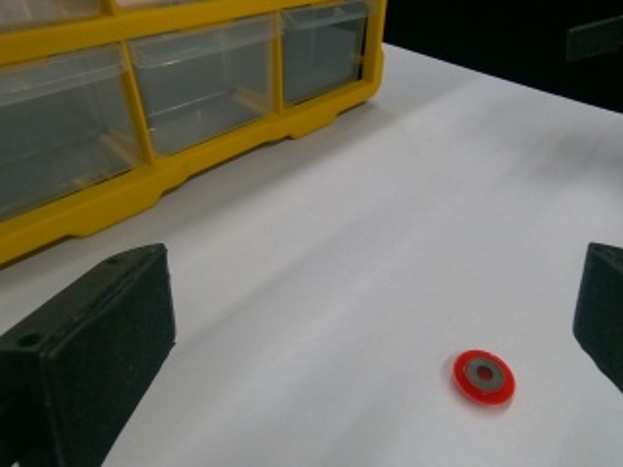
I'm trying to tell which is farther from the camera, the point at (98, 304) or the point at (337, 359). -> That would be the point at (337, 359).
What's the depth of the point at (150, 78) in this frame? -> 10.6 inches.
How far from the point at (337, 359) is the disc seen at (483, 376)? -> Somewhere around 2.8 inches.
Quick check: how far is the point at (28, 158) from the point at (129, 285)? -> Roughly 8.5 inches in a straight line.
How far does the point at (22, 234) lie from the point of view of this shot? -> The depth is 9.6 inches.
